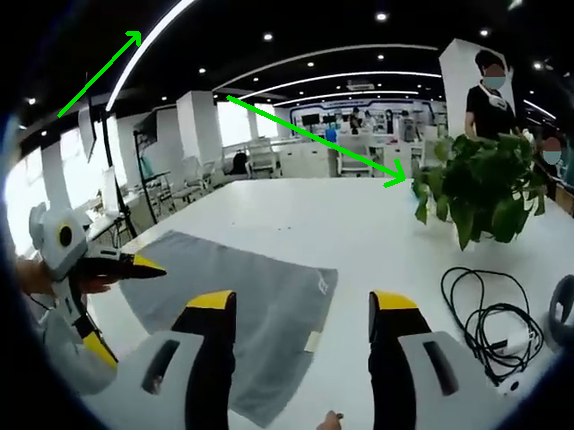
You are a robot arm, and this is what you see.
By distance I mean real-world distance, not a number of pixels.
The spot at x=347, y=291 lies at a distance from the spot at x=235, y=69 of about 4.75 m.
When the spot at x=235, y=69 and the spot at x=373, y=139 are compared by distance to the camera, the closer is the spot at x=373, y=139.
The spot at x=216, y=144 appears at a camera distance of 4.46 m.
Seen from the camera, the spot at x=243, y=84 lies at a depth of 4.48 m.
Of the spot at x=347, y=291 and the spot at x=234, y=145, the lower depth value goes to the spot at x=347, y=291.
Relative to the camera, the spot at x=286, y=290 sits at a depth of 0.36 m.
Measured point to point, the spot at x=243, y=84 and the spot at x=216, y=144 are 2.02 m apart.
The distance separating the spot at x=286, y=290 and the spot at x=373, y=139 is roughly 2.67 m.
